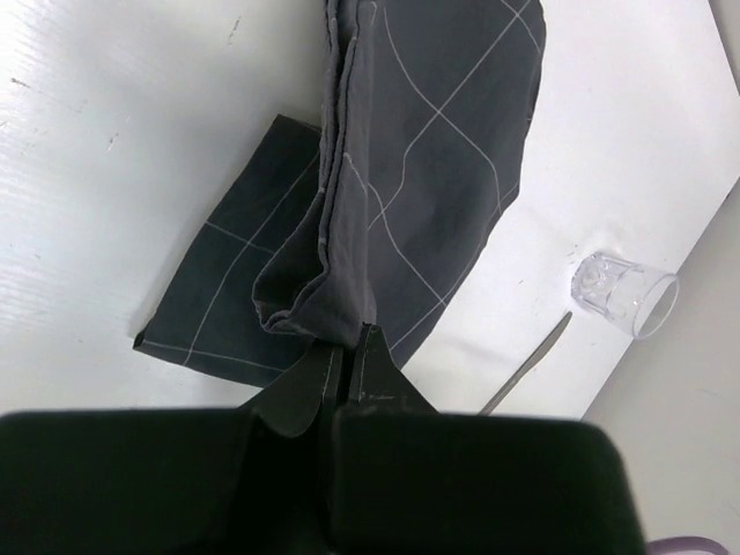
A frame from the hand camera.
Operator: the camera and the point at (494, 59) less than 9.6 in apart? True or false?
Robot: false
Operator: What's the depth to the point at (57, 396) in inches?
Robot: 11.5
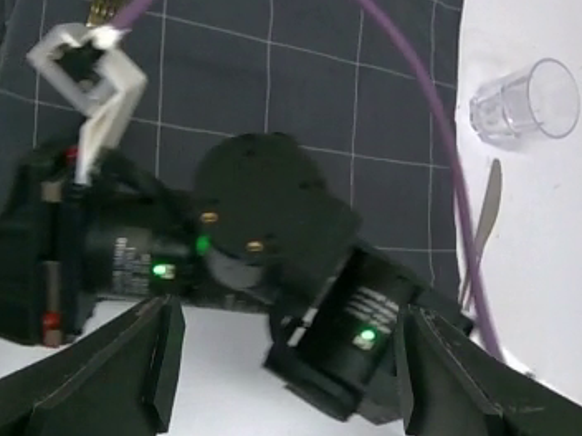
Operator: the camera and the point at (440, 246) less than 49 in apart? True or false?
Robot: true
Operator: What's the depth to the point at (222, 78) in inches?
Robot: 22.4
